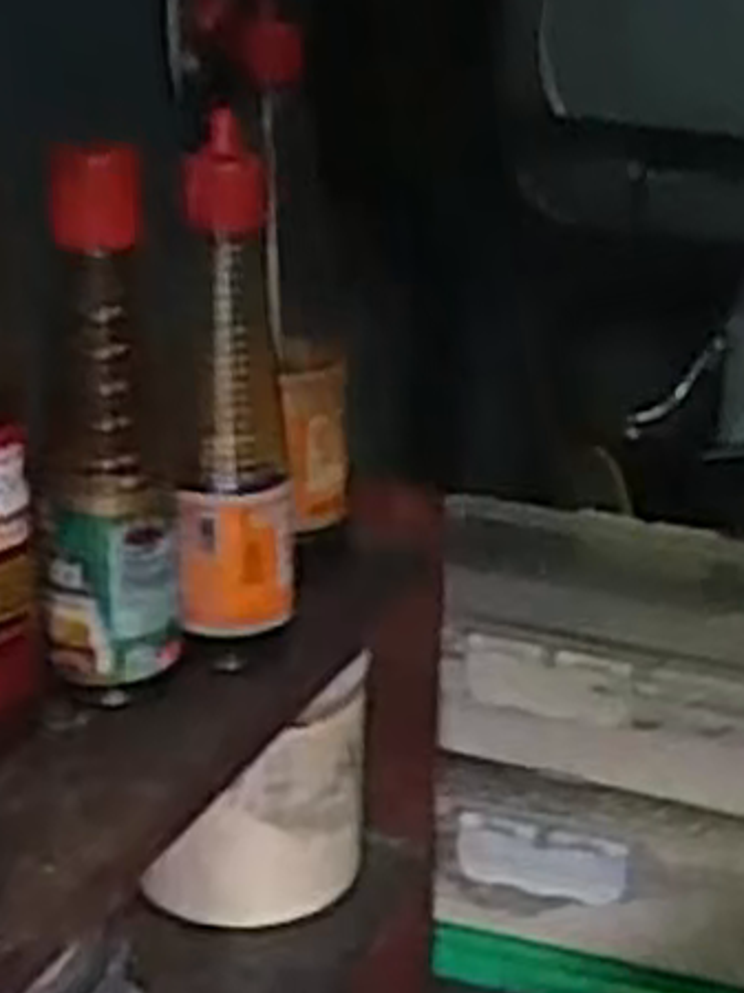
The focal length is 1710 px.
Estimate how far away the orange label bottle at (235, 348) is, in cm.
50.7
